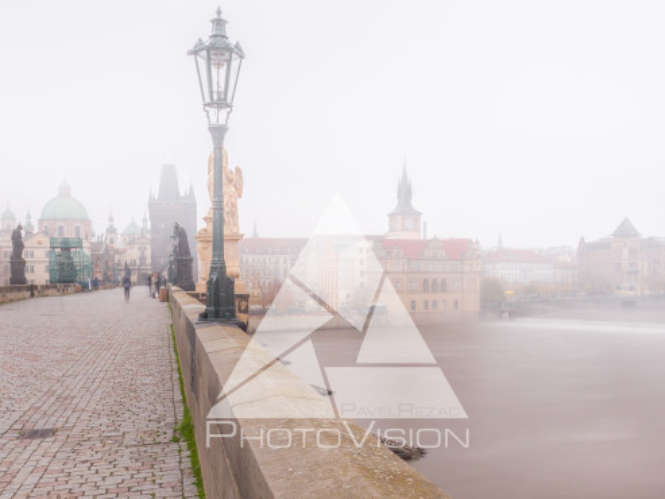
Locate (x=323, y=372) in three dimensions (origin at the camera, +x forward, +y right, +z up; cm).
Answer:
(4768, -62, -847)

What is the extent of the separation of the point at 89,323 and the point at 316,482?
21.3 m

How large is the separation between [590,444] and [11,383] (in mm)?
26638

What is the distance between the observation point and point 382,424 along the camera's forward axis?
114ft

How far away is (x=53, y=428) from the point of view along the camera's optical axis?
24.4 feet

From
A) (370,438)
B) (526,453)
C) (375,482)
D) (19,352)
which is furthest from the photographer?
(526,453)

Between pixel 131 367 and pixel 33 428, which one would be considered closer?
pixel 33 428

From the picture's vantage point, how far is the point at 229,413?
11.1ft

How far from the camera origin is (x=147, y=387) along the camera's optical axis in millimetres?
10087

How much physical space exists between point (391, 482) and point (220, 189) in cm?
880

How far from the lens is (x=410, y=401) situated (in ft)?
151

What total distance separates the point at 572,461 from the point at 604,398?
17112 mm

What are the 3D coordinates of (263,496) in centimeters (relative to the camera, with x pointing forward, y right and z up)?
(219, -22, -78)

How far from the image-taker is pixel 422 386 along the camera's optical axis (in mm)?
51170

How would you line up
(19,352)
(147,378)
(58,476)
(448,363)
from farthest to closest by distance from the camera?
1. (448,363)
2. (19,352)
3. (147,378)
4. (58,476)

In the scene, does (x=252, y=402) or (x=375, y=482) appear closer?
(x=375, y=482)

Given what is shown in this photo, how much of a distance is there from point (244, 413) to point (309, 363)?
36.7 metres

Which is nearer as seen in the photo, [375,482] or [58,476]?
[375,482]

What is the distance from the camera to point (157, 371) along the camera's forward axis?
38.4 ft

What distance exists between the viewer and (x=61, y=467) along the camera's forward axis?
19.6 feet

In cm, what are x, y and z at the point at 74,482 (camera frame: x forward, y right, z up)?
(557, -205, -187)

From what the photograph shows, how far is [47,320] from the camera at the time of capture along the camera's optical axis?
75.2ft

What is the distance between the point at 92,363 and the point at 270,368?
894cm
